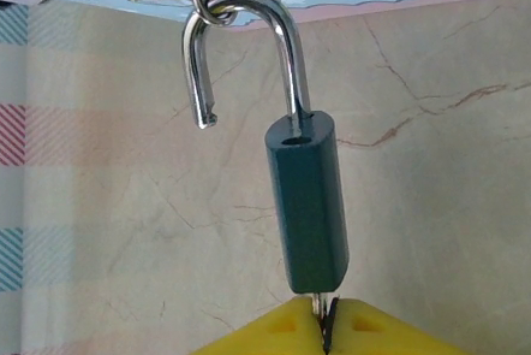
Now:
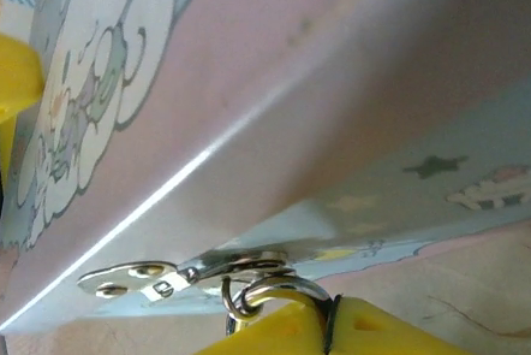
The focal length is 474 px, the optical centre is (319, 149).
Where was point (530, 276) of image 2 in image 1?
[385, 88]
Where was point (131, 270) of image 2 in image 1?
moved
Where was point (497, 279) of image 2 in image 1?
[366, 102]
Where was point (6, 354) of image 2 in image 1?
out of view
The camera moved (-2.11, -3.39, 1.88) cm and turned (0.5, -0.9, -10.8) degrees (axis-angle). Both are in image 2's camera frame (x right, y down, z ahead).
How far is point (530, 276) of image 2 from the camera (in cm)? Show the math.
Match in image 1: (385, 88)
Lens distortion: small
With the camera's turn undone = (385, 88) rotated by (-0.5, 0.9, 10.8) degrees = (402, 106)
Parallax in y = 106 - 276 = -170 px
Pixels from centre = 106 - 149 = -43 px
Depth = (focal length * move down - pixels from centre * move ahead) / parallax = (474 * (-3.39) - (-43) * 1.88) / (-170) = (-1606.86 - (-80.84)) / (-170) = -1526.02 / (-170) = 9.0 cm
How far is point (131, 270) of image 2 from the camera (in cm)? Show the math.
Match in image 1: it moved, so can't triangulate
Depth by eye ≈ 8.0 cm
